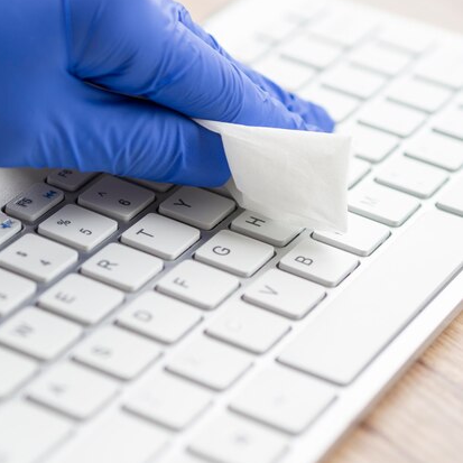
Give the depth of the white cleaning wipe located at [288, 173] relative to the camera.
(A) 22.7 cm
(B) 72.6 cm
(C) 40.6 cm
C
